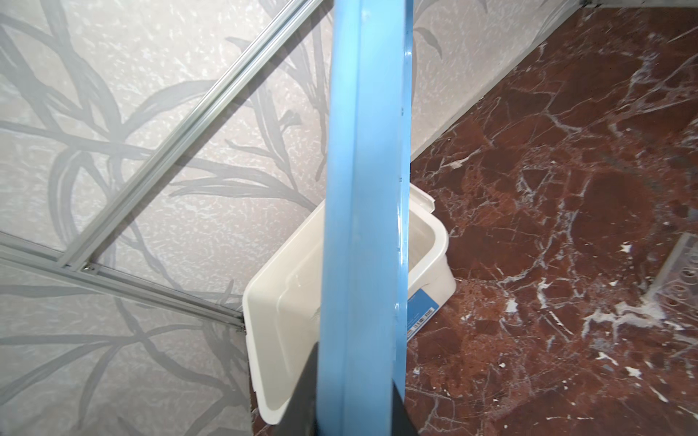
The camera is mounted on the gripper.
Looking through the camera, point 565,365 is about 31 cm away.
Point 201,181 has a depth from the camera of 51 cm.
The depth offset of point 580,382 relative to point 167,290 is -31 cm.
